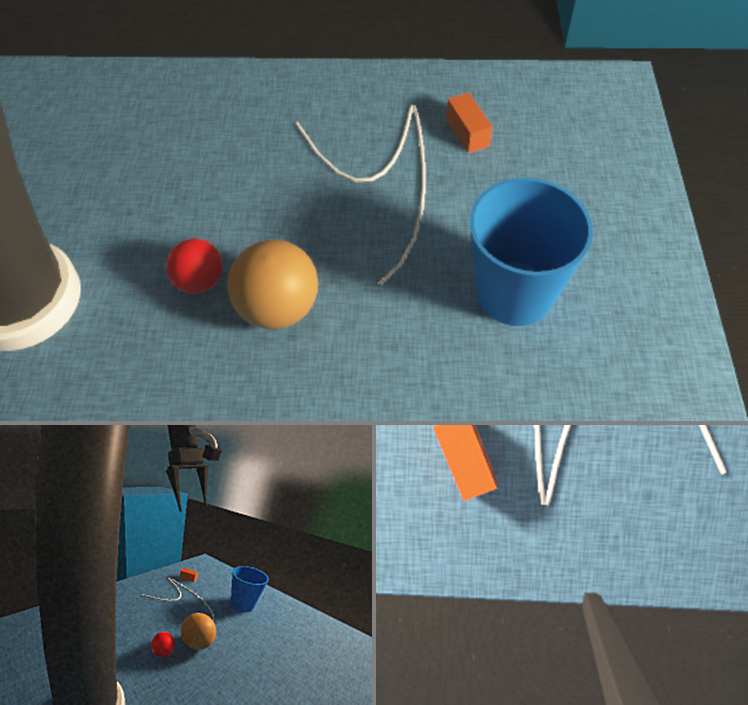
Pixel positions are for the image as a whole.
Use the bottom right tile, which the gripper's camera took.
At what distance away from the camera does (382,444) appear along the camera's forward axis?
0.305 metres

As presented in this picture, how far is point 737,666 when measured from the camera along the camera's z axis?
135.6 centimetres

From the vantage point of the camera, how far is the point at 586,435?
1.041 feet

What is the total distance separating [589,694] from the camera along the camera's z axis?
134.9 centimetres

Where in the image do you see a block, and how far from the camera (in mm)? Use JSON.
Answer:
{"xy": [466, 456], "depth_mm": 288}

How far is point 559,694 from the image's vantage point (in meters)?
1.341
